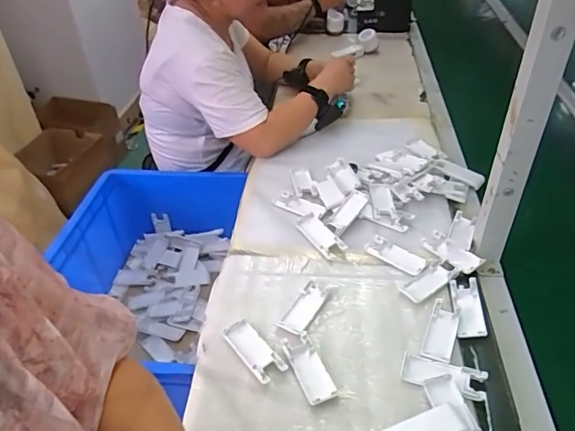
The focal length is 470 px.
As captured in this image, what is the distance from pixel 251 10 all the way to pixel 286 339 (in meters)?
1.164

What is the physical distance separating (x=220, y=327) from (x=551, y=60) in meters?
0.555

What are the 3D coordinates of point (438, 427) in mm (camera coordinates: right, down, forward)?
(175, 245, 533)

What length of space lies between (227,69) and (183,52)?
0.325 ft

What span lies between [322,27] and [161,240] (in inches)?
36.24

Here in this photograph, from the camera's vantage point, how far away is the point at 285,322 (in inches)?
26.38

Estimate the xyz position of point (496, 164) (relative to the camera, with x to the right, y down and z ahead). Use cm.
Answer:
(30.0, -7.4, 66.4)

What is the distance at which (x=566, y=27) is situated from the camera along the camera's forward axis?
539 mm

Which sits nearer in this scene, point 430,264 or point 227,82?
point 430,264

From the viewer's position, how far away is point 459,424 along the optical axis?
0.533 metres

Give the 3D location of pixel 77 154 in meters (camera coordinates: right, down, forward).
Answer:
(-0.939, -0.274, 2.128)

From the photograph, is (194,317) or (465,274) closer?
(465,274)

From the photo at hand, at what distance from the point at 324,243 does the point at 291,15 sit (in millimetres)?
919

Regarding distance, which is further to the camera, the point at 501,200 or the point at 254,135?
the point at 254,135

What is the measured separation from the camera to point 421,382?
0.592 metres

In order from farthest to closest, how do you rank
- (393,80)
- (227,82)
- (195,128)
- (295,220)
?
1. (393,80)
2. (195,128)
3. (227,82)
4. (295,220)

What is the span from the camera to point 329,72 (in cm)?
110.6

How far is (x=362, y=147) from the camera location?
3.371 feet

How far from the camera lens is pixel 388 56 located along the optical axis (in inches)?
55.93

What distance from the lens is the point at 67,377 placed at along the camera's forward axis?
0.837 feet

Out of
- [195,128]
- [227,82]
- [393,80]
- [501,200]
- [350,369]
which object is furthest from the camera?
[393,80]

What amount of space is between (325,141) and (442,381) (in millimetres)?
614

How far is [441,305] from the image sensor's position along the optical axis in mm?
685
